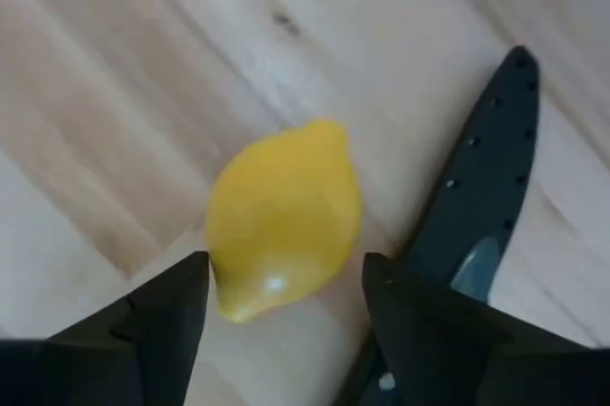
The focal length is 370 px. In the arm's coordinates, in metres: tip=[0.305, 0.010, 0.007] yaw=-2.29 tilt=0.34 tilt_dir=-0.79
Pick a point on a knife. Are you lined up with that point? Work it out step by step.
Knife: pixel (479, 193)
Going straight down, the gripper lands at: (290, 267)
Gap right in the picture ~ 0.066 m
Gap up in the picture ~ 0.022 m
Picture right, in the arm's axes = (cos(yaw), sin(yaw)) = (cos(-2.29), sin(-2.29)) = (-0.659, -0.752)
Picture up, in the arm's axes = (-sin(yaw), cos(yaw)) = (0.752, -0.659)
Move = gap right * picture right + gap up * picture up = 0.066 * (-0.659, -0.752) + 0.022 * (0.752, -0.659) = (-0.027, -0.064) m
Target = tip + move = (0.305, 0.010) + (-0.027, -0.064) = (0.278, -0.054) m
Distance to move = sqrt((-0.027)**2 + (-0.064)**2) = 0.069 m
Lined up (within 0.02 m)? 0.069 >= 0.02, so no
